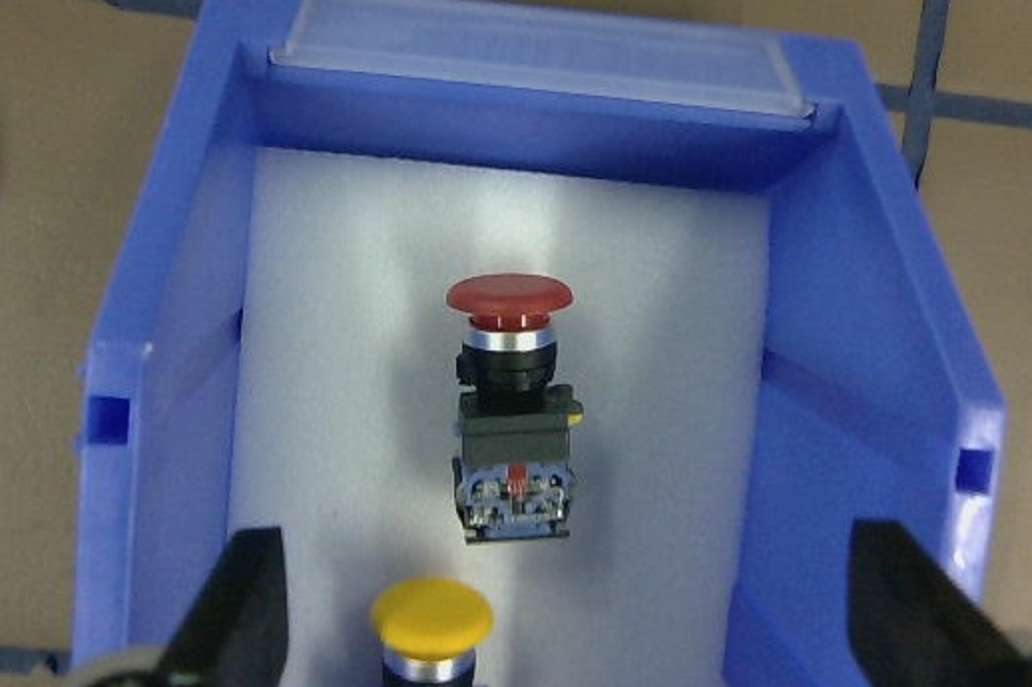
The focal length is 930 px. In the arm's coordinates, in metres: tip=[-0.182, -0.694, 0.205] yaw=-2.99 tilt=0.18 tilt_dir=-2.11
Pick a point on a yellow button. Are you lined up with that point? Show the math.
Yellow button: at (431, 620)
Spot straight below the gripper: (486, 407)
Error right in the picture ≈ -0.018 m
Error up in the picture ≈ -0.068 m
Picture right, in the arm's axes = (cos(yaw), sin(yaw)) = (cos(-2.99), sin(-2.99)) = (-0.989, -0.151)
Picture up, in the arm's axes = (-sin(yaw), cos(yaw)) = (0.151, -0.989)
Move = error right × picture right + error up × picture up = -0.018 × (-0.989, -0.151) + (-0.068) × (0.151, -0.989) = (0.008, 0.070) m
Target = tip + move = (-0.182, -0.694) + (0.008, 0.070) = (-0.174, -0.624) m
Length of the move = √(0.008² + 0.070²) = 0.070 m
Lined up (within 0.02 m)? 0.070 ≥ 0.02, so no
